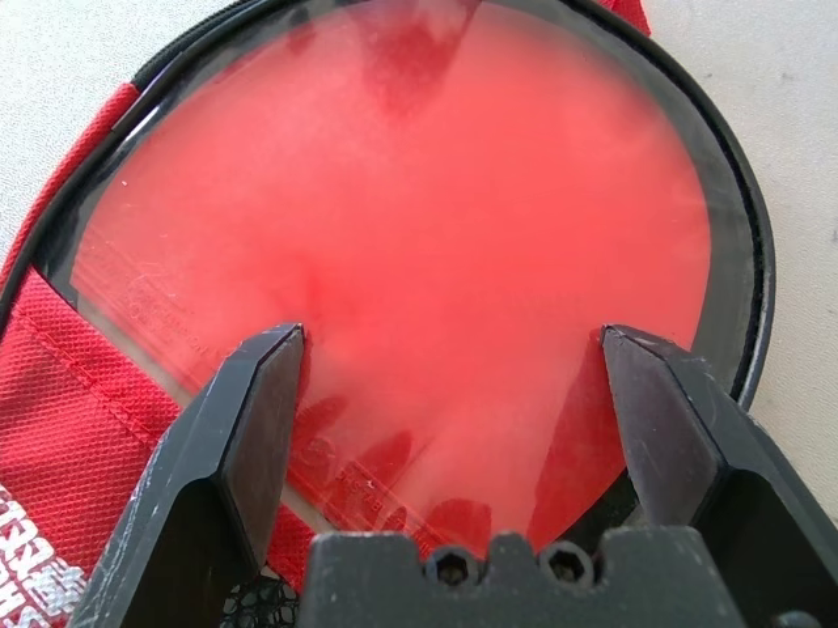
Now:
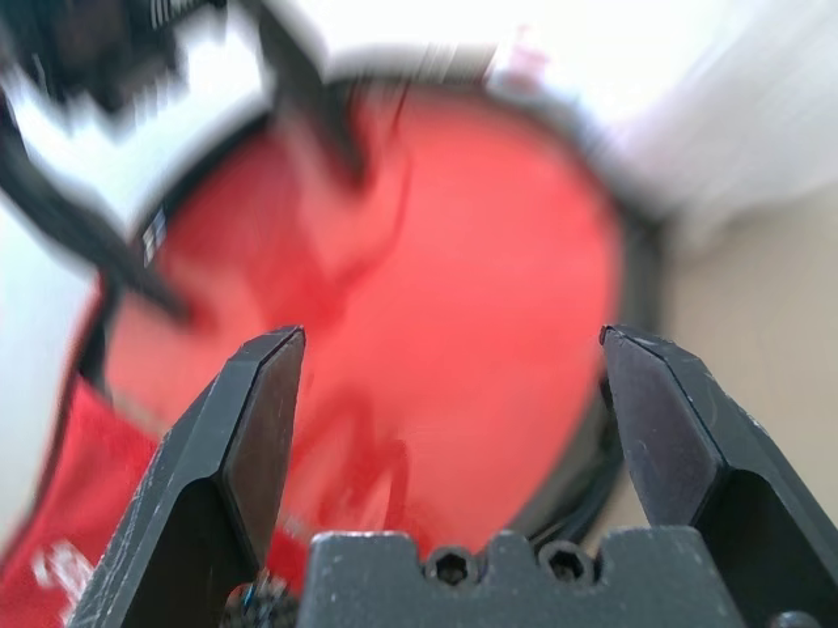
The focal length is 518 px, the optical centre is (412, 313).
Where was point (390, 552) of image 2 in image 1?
on the gripper
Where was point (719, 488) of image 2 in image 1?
on the gripper
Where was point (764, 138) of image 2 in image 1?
out of view
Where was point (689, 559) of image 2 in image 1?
on the gripper
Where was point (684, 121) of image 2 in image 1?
[800, 107]
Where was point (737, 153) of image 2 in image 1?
out of view
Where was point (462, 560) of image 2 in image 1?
on the gripper
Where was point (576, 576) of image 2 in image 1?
on the gripper
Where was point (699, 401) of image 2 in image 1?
on the gripper
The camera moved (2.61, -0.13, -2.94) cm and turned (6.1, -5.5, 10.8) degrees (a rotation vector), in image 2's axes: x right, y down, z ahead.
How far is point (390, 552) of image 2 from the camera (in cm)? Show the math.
Match in image 1: it moves with the camera, so can't triangulate
Depth ≈ 6.2 cm
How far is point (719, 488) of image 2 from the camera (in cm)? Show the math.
Match in image 1: it moves with the camera, so can't triangulate
Depth ≈ 7.7 cm
